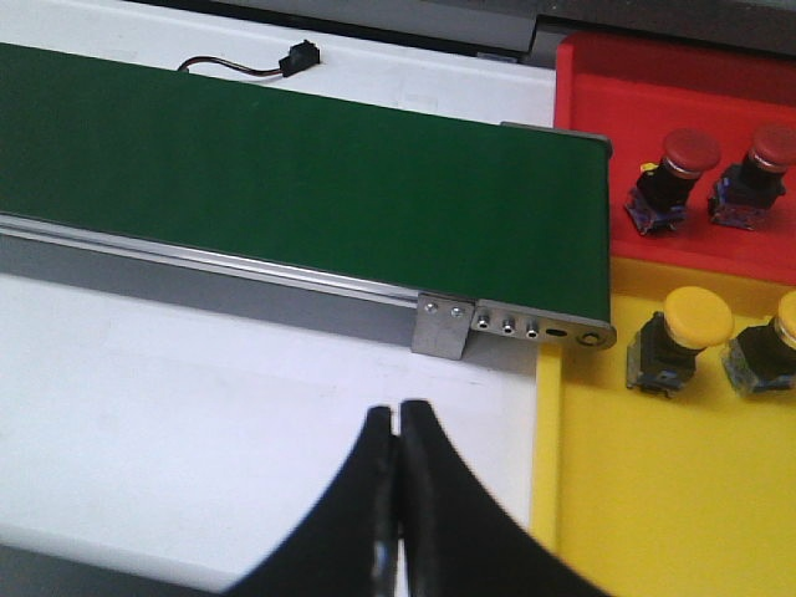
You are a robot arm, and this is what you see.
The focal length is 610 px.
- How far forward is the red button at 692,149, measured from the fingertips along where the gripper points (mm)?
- Something like 325mm.
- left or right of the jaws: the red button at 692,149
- The answer is right.
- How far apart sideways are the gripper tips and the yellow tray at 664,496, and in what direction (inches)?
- Around 6.0in right.
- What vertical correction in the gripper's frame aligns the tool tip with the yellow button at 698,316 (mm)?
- It's 66mm down in the gripper's frame.
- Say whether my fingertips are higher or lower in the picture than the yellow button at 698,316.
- In the picture, the fingertips appear lower than the yellow button at 698,316.
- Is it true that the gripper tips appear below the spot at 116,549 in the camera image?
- No.
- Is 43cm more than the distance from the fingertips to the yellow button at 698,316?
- Yes
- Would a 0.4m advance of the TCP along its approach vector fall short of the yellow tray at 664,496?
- No
